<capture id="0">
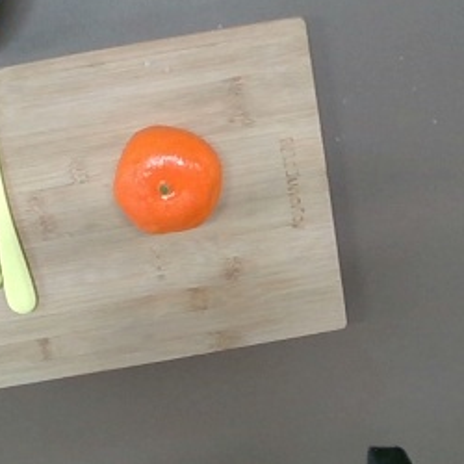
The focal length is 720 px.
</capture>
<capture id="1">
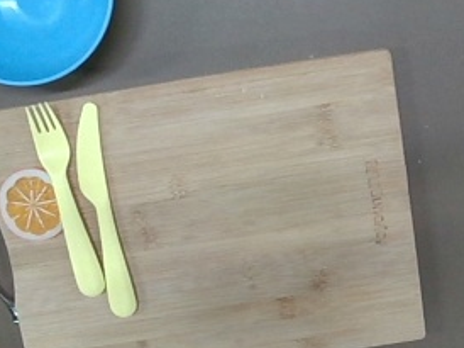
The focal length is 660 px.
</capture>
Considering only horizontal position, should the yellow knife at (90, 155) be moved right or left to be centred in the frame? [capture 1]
right
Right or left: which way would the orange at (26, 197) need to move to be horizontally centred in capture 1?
right
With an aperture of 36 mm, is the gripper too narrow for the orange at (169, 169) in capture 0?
yes
